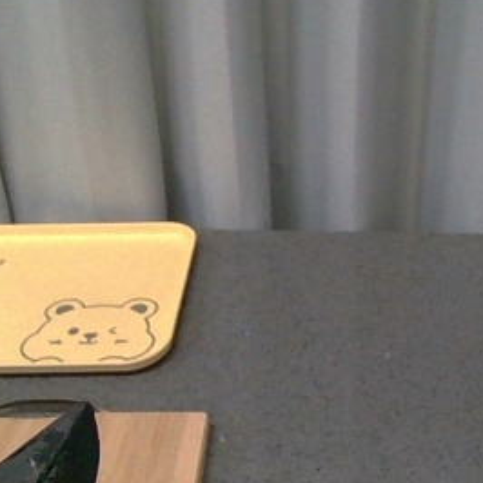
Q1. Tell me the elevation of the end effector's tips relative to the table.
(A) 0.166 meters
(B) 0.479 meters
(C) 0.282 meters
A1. C

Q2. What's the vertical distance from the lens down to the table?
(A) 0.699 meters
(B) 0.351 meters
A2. B

